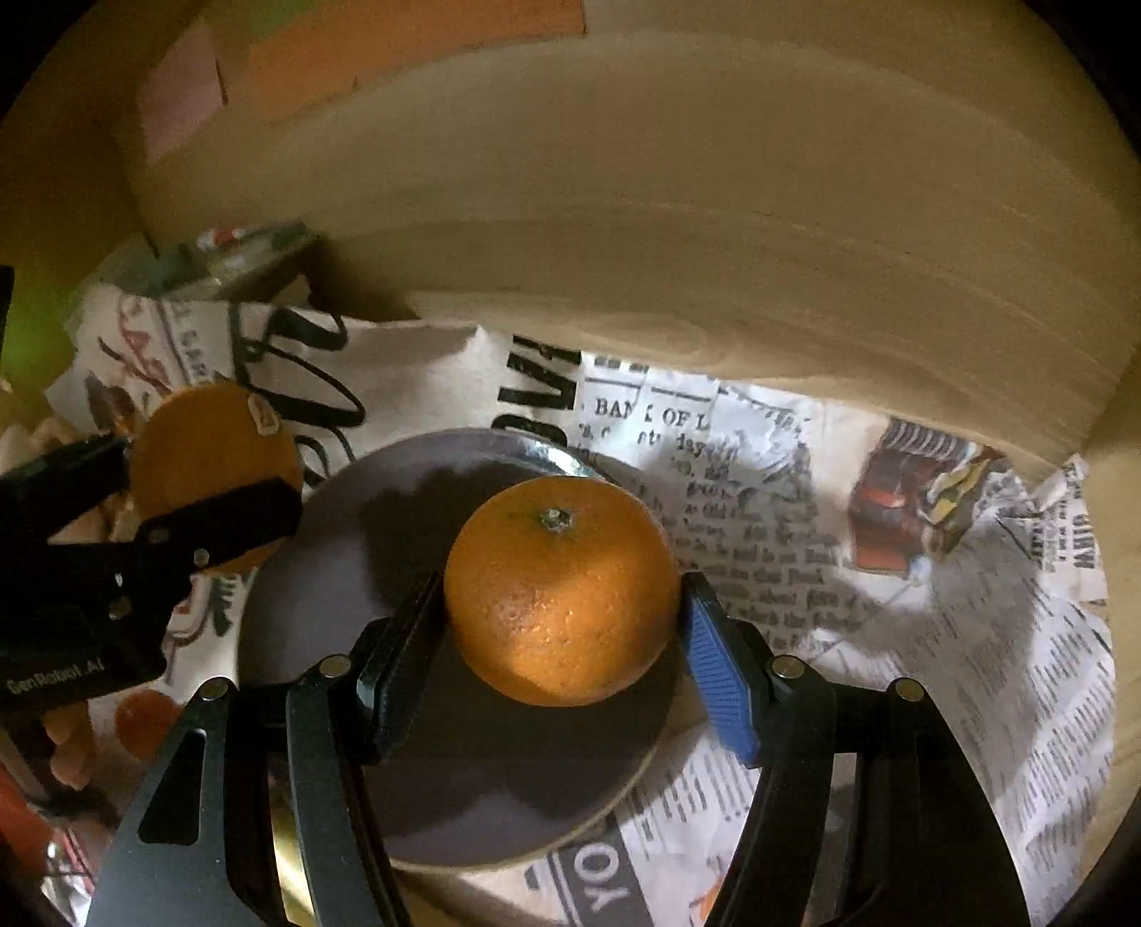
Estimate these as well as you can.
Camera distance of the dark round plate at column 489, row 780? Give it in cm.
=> 12.7cm
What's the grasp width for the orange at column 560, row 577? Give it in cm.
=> 5.4cm
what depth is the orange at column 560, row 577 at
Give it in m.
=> 0.091m
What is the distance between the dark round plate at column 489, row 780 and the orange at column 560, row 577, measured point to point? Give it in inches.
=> 3.8in
